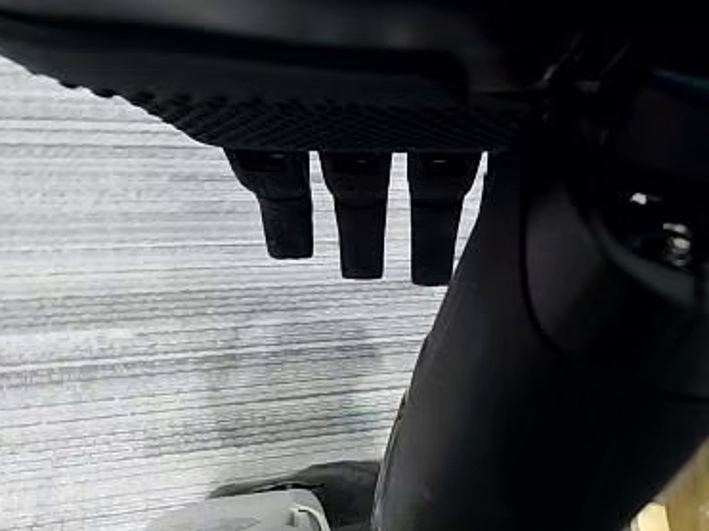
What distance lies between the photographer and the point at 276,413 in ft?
1.785

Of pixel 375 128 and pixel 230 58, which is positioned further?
pixel 375 128

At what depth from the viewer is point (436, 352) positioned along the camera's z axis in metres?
0.075

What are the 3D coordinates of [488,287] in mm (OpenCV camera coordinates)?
(15, 2, 62)

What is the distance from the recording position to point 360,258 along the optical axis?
0.624 ft

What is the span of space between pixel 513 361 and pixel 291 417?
50.7cm

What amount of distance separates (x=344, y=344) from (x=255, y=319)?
0.088m

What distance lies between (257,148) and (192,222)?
0.491 metres

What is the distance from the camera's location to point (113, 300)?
1.797 feet

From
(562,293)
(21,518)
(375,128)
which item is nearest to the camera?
(562,293)

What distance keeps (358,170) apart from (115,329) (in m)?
0.456

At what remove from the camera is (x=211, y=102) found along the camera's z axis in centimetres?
7.3

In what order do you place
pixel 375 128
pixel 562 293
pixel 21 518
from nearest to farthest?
pixel 562 293
pixel 375 128
pixel 21 518

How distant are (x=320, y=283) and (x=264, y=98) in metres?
0.505

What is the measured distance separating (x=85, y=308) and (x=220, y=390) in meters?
0.139

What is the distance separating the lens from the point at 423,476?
3.20 inches

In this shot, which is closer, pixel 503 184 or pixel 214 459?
pixel 503 184

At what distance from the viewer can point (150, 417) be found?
1.756 feet

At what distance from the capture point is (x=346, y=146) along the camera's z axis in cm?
9.1

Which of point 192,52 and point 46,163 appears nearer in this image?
point 192,52

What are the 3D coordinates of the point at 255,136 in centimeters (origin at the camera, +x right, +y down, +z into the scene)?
(-1.5, -2.0, 9.0)

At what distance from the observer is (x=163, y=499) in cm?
52.6

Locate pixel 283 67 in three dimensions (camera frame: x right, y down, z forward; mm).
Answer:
(-7, -19, 57)
